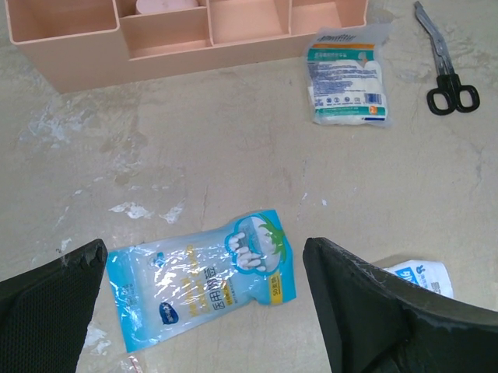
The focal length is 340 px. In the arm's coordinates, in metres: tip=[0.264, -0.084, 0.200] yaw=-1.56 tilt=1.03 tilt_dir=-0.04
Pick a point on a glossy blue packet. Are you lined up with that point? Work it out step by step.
Glossy blue packet: pixel (184, 279)
Spot straight below the gripper: (204, 252)
Error right in the picture ≈ -0.019 m
Error up in the picture ≈ -0.024 m
Picture right, in the arm's axes = (cos(yaw), sin(yaw)) = (cos(-1.56), sin(-1.56)) = (0.011, -1.000)
Picture up, in the arm's axes = (-sin(yaw), cos(yaw)) = (1.000, 0.011)
Move = error right × picture right + error up × picture up = -0.019 × (0.011, -1.000) + (-0.024) × (1.000, 0.011) = (-0.024, 0.019) m
Target = tip + move = (0.264, -0.084) + (-0.024, 0.019) = (0.240, -0.065) m
Length of the move = √((-0.024)² + 0.019²) = 0.031 m
Lined up (within 0.02 m)? 0.031 ≥ 0.02, so no
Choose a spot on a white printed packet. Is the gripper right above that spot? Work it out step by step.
White printed packet: pixel (344, 67)
Spot straight below the gripper: (204, 252)
Error right in the picture ≈ 0.149 m
Error up in the picture ≈ 0.201 m
Picture right, in the arm's axes = (cos(yaw), sin(yaw)) = (cos(-1.56), sin(-1.56)) = (0.011, -1.000)
Picture up, in the arm's axes = (-sin(yaw), cos(yaw)) = (1.000, 0.011)
Move = error right × picture right + error up × picture up = 0.149 × (0.011, -1.000) + 0.201 × (1.000, 0.011) = (0.203, -0.147) m
Target = tip + move = (0.264, -0.084) + (0.203, -0.147) = (0.467, -0.231) m
Length of the move = √(0.203² + (-0.147)²) = 0.251 m
Lined up (within 0.02 m)? 0.251 ≥ 0.02, so no
